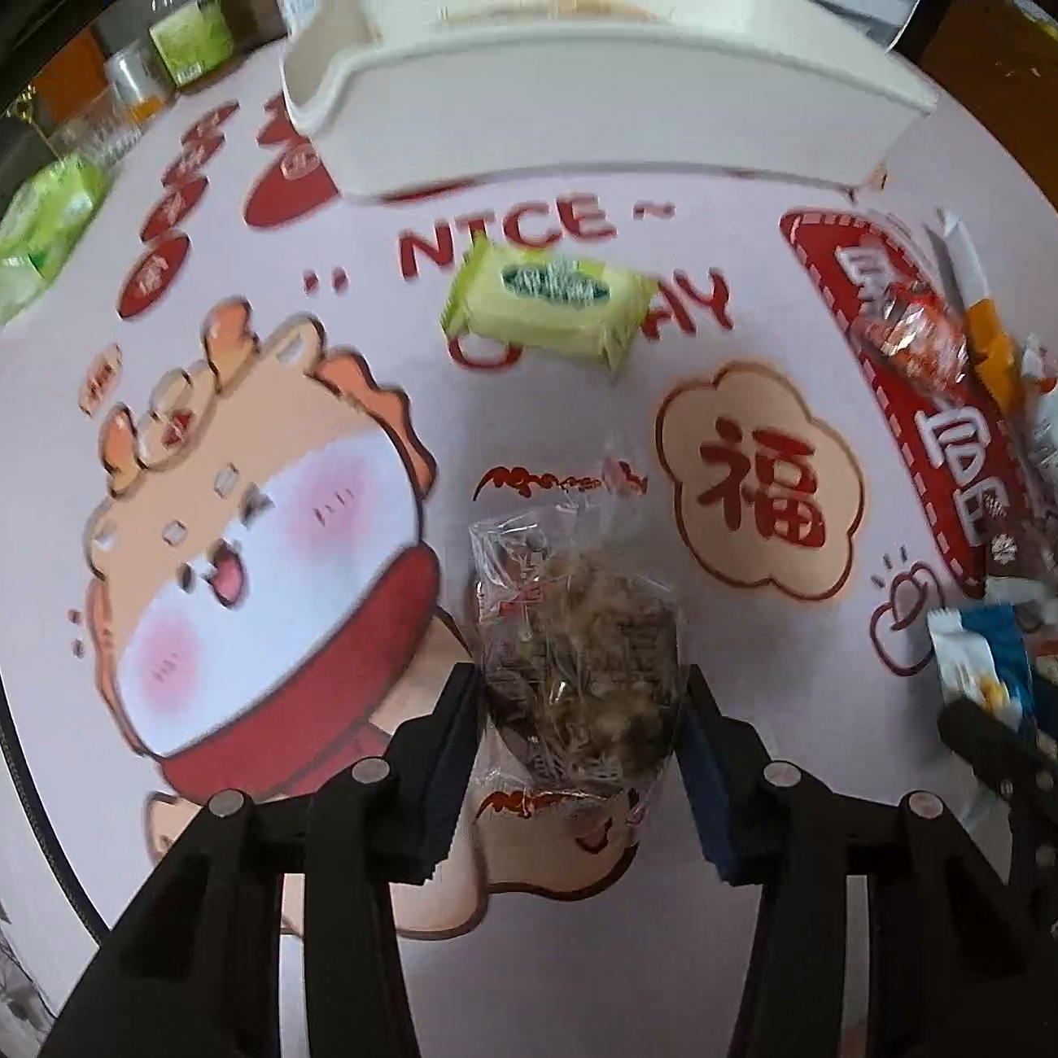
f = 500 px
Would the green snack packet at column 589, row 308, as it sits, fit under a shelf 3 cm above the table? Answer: Yes.
